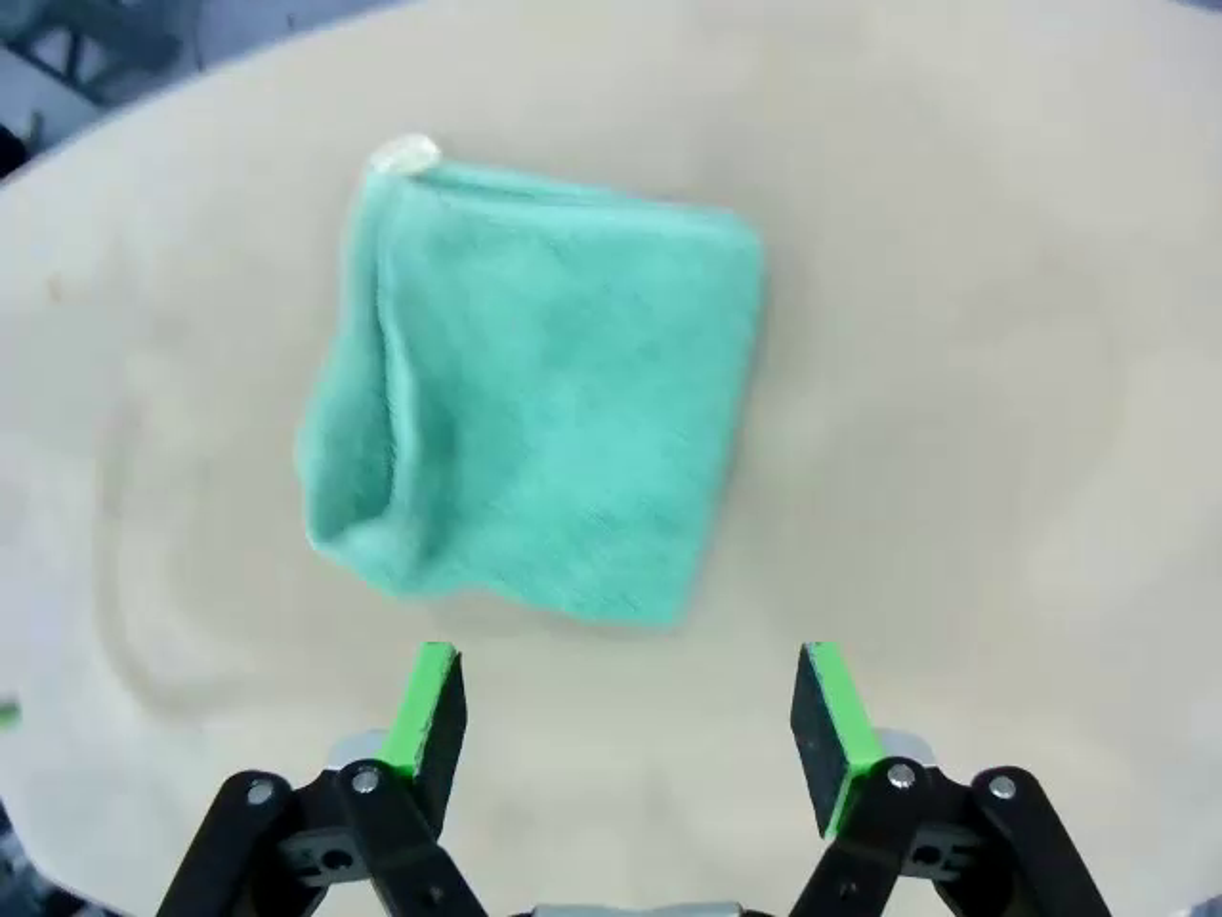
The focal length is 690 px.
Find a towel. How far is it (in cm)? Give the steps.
Position in the image: (537, 392)
Edges: (484, 590), (572, 185)
Size in the image = √((572 − 484)² + (590 − 185)²) = 414 px
Physical size ≈ 17.6 cm
Depth = focal length × physical size / size in the image = 690 × 17.6 / 414 = 29.3 cm
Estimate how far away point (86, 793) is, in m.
0.389
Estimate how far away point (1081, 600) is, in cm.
27.8
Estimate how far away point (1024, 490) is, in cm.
27.5
